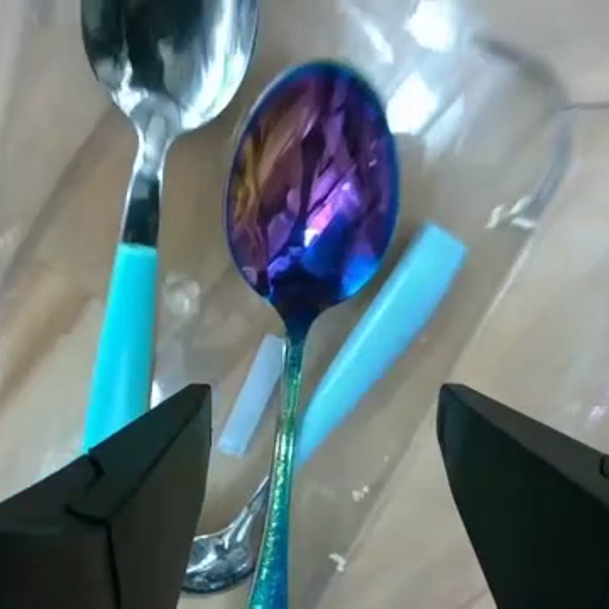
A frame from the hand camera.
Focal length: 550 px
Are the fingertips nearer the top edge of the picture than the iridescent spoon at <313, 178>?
nope
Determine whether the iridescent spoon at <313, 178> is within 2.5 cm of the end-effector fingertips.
nope
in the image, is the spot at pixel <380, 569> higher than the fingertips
nope
